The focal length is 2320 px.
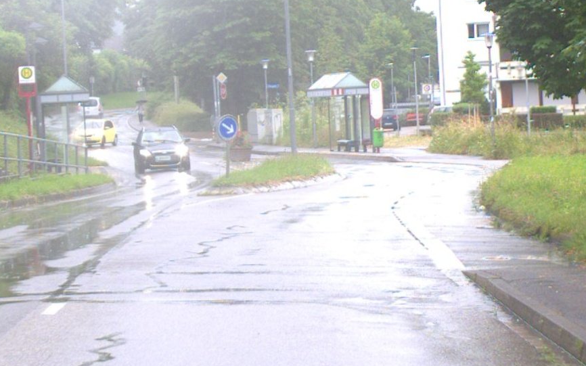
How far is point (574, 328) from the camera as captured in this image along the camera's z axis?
15.4 m

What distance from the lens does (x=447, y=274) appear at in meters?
22.1

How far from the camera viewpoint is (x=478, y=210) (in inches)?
1406

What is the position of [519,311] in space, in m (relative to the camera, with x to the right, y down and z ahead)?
(1.72, 0.97, 17.66)

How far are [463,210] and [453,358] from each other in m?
21.9

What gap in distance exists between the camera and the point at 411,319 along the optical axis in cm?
1689

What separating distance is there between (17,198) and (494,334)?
28.4m

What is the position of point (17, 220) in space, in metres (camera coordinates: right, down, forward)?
(-5.18, 0.69, 43.44)

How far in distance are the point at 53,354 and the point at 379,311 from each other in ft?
13.0

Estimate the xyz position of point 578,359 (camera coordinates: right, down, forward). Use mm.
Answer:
(1798, 1105, 14672)

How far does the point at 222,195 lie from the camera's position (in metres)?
41.5

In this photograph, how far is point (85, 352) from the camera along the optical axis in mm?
14142

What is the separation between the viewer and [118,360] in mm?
14032

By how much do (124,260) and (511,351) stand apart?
8762 millimetres

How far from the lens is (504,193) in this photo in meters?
38.8

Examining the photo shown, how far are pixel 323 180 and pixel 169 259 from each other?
2535 centimetres

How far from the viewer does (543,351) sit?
15017mm

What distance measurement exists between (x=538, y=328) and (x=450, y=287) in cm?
354
